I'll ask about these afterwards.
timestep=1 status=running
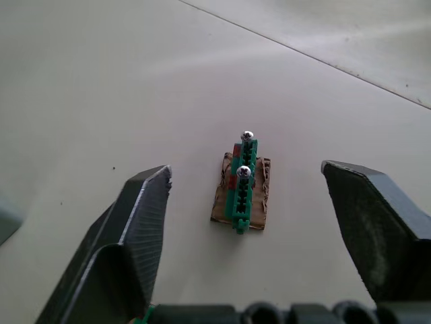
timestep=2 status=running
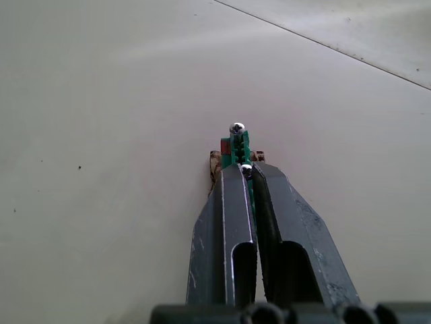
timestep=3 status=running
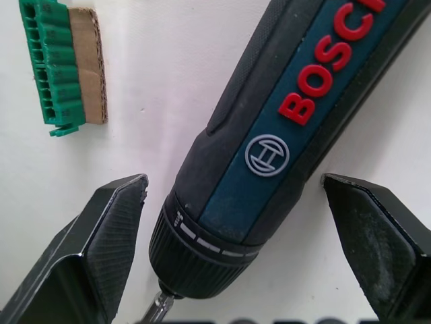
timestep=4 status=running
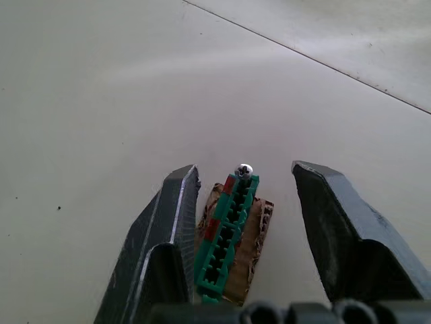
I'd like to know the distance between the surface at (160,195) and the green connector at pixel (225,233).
about 0.040 metres
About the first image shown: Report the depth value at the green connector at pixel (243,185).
about 0.131 metres
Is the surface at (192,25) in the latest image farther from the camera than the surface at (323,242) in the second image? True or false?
true
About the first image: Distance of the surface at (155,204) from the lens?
about 0.082 metres
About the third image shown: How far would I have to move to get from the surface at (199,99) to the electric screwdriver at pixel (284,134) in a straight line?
about 0.046 metres
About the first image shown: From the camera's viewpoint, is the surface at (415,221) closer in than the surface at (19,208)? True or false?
true
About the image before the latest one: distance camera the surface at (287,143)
about 0.074 metres
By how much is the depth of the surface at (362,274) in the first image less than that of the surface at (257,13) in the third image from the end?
0.110 metres
